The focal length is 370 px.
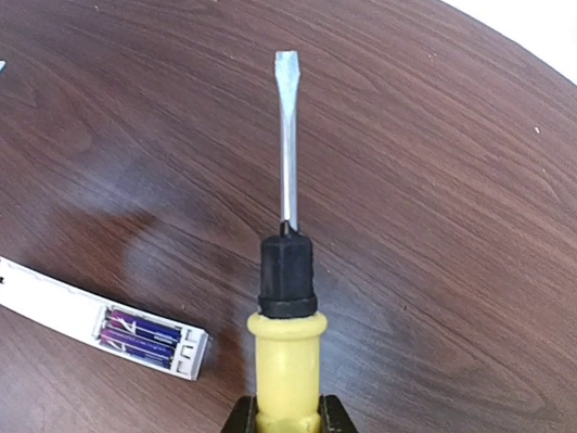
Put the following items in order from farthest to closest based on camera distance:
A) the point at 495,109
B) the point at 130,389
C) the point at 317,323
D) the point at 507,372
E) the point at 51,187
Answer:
the point at 495,109, the point at 51,187, the point at 507,372, the point at 130,389, the point at 317,323

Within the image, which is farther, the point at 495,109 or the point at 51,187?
the point at 495,109

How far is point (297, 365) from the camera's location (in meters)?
0.078

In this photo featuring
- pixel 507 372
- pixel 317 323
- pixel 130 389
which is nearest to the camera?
pixel 317 323

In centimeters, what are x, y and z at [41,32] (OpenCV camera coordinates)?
(-28.3, -21.3, 32.0)

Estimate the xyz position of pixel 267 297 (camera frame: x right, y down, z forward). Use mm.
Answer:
(-5, 18, 81)

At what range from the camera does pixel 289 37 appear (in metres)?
0.334

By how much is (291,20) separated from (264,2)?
1.76 inches

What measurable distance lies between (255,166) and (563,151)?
1.065 ft

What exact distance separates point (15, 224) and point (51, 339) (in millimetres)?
95

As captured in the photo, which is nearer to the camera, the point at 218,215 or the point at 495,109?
the point at 218,215

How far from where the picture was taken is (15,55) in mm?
301

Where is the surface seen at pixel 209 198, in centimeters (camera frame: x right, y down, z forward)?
(-5.4, -1.3, 25.0)

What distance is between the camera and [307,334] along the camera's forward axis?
79 millimetres

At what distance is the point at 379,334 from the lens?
0.722 ft

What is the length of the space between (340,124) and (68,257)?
0.749 feet

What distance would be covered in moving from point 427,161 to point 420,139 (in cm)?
2.2

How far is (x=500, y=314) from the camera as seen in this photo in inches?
9.15

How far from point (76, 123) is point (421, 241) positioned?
290mm

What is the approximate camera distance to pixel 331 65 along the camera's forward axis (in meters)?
0.320

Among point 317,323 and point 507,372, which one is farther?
point 507,372

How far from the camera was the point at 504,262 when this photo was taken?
25.1 cm

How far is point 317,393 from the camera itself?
0.081 metres
